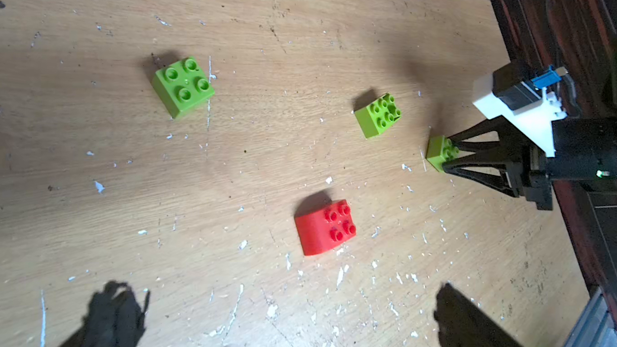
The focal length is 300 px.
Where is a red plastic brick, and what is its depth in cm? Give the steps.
Pixel: (324, 228)
Edge pixels: (300, 238), (351, 218)
Size in the image = sqrt((351 - 300)^2 + (238 - 218)^2) = 55 px
Actual size ≈ 4.9 cm
Distance = focal length * actual size / size in the image = 300 * 4.9 / 55 = 26.7 cm
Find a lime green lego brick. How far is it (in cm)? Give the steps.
Pixel: (179, 83)
Edge pixels: (160, 98), (204, 73)
Size in the image = sqrt((204 - 160)^2 + (98 - 73)^2) = 51 px
Actual size ≈ 3.6 cm
Distance = focal length * actual size / size in the image = 300 * 3.6 / 51 = 21.2 cm
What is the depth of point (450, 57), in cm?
49.5
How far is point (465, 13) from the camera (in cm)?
57.2
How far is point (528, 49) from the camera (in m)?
0.640
